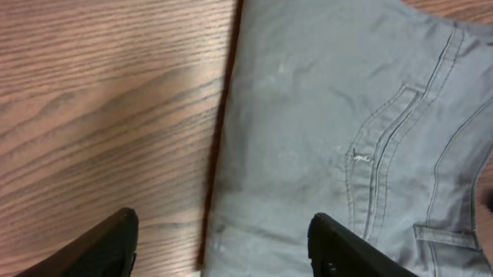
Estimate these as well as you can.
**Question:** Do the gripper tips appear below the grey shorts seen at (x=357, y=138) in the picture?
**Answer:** Yes.

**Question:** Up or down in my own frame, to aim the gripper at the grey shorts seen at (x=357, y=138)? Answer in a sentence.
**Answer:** To aim directly at the grey shorts seen at (x=357, y=138), the end effector must shift, in its own frame, down.

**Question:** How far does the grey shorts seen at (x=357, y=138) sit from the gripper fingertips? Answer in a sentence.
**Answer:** The gap from the gripper tips to the grey shorts seen at (x=357, y=138) is around 19.9 centimeters.

